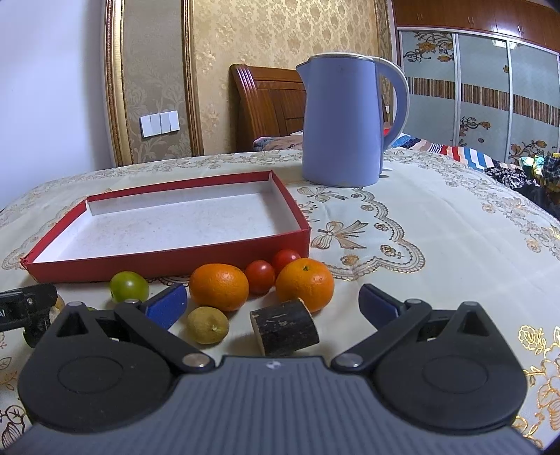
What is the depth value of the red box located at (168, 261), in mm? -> It's about 218 mm away.
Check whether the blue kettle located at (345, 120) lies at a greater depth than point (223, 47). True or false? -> false
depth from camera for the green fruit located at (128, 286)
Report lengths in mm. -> The camera is 181 mm from the green fruit located at (128, 286).
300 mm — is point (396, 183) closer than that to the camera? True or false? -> false
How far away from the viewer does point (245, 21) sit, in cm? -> Its depth is about 114.0 cm.
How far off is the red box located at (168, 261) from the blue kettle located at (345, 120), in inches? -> Looks like 13.5 in.
